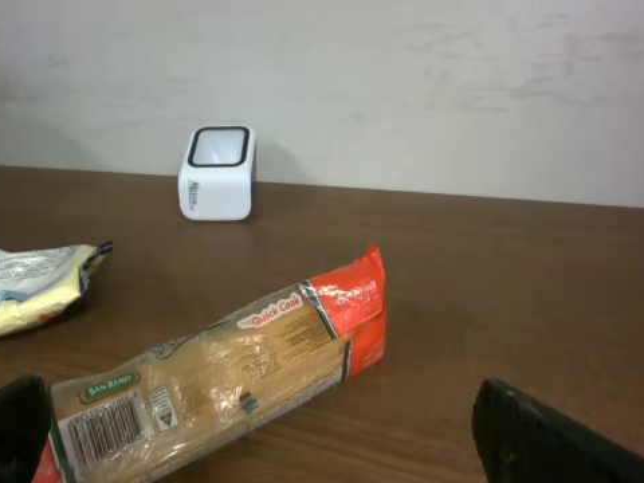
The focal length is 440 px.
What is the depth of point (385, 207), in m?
0.567
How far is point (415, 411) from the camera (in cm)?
29.3
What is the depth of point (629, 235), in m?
0.479
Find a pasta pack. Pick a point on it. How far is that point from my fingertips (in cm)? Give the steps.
Where the fingertips would meet: pixel (258, 399), depth ~ 9.5 cm
Pasta pack: pixel (236, 376), depth ~ 26.4 cm
Ahead = object depth - fingertip depth = 26.4 - 9.5 = 16.9 cm
Right of the fingertips ~ -1.3 cm
Down from the fingertips ~ 4.8 cm
Straight-line distance = sqrt(ahead**2 + right**2 + down**2) = sqrt(16.9**2 + (-1.3)**2 + 4.8**2) = 17.6 cm
